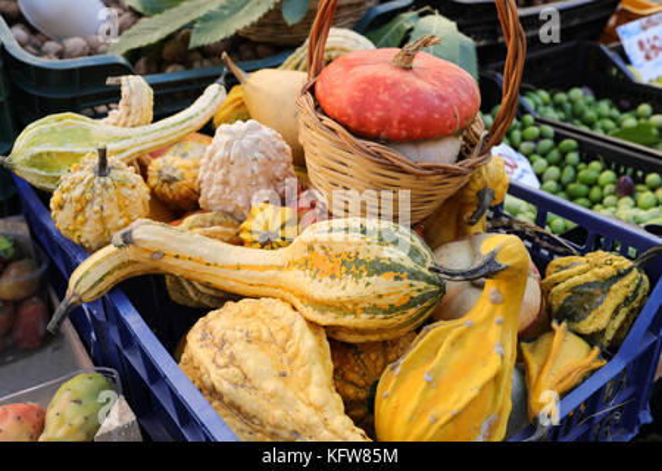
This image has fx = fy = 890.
I'm trying to tell which is farther from the camera, the bumpy yellow gourd located at (459, 365) or the pear shaped gourd located at (274, 100). Format: JSON
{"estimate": "pear shaped gourd"}
Distance between the point at (546, 249) and the produce crate located at (133, 339) please
In inches, please. Format: JSON
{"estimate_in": 14.5}
Between the bumpy yellow gourd located at (459, 365) and the decorative gourd located at (311, 274), how far is it (inches)? Format: JSON
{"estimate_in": 4.6}
What's the distance to the prickly pear fruit located at (78, 408) from the camera position (inches)? Format: JSON
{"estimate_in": 23.4}
How far off is the produce crate located at (133, 339) from whoever took this picture (inches)? Format: JSON
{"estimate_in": 24.2}
